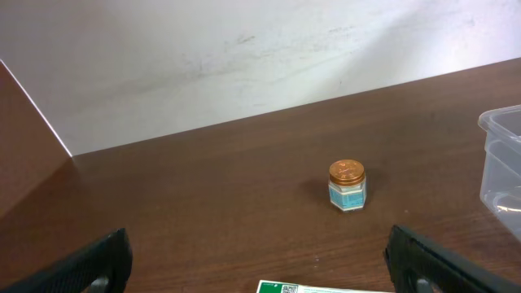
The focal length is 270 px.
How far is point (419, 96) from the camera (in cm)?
52.8
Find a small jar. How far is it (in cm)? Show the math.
Position in the image: (348, 190)
Opposite edges: (347, 159), (347, 211)
Size in pixels = 211 − 159 = 52 px
Actual size ≈ 6.1 cm
Depth = focal length × actual size / size in pixels = 270 × 6.1 / 52 = 31.7 cm
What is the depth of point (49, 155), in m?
0.625
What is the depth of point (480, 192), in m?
0.287
